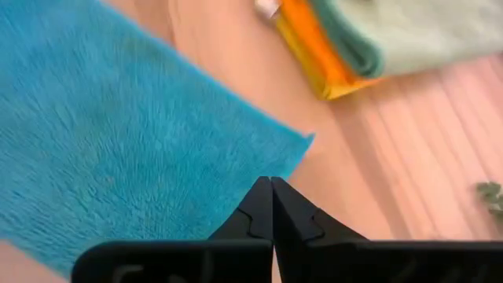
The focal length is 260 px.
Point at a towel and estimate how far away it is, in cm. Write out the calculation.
Location: (138, 149)
Opposite edges: (36, 259), (171, 48)
Apparent span = sqrt((171 - 36)**2 + (259 - 48)**2) = 250 px
Real span ~ 15.5 cm
Depth = focal length * real span / apparent span = 260 * 15.5 / 250 = 16.1 cm
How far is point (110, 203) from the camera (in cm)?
15.3
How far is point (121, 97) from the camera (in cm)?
17.3
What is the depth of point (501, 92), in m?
0.289
